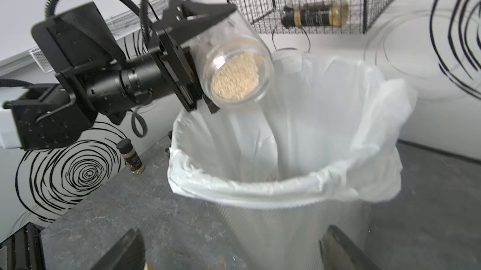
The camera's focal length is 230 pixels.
In a Ken Burns effect going from the small dark shaker seen at column 133, row 159 to the moldy rice seen at column 234, row 76, does the view drift right or left?
=> right
To get the moldy rice seen at column 234, row 76 sharp after focusing on the small dark shaker seen at column 133, row 159, would the focus have to move farther out?
=> no
Turned a quarter turn counterclockwise, would the small dark shaker seen at column 133, row 159 sit above the moldy rice seen at column 234, row 76 in the picture?
=> no
